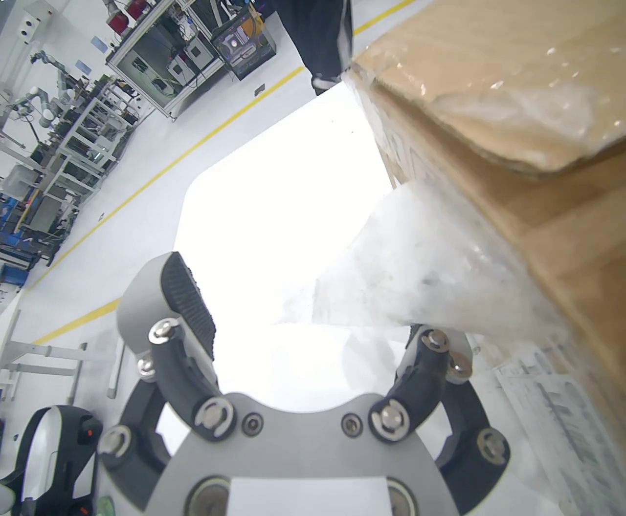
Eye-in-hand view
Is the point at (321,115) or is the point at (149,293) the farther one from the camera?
the point at (321,115)
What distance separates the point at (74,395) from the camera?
~1.56 m
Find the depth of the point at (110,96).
~3.86 m
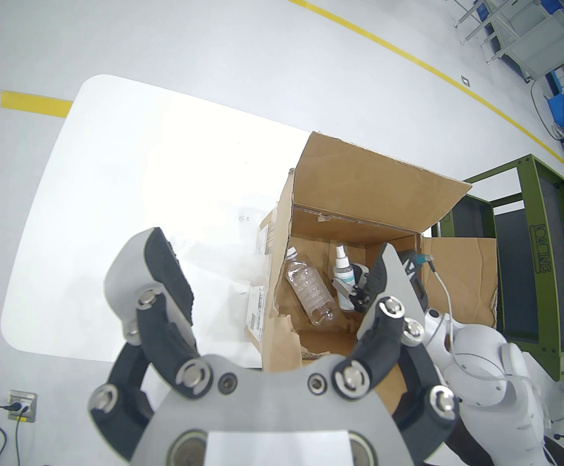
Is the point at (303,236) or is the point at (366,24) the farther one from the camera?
the point at (366,24)
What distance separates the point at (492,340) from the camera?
~0.27 m
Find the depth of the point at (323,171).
~0.30 m
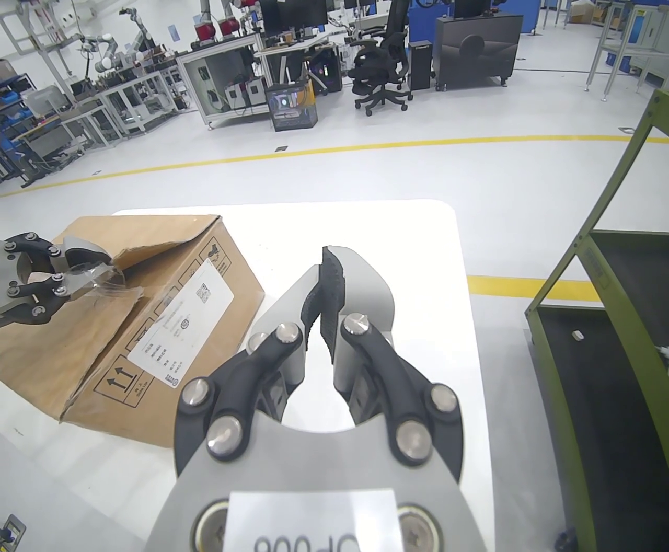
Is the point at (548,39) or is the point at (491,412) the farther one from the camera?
the point at (548,39)
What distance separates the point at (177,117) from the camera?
~4.13 m
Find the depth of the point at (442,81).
~2.65 m
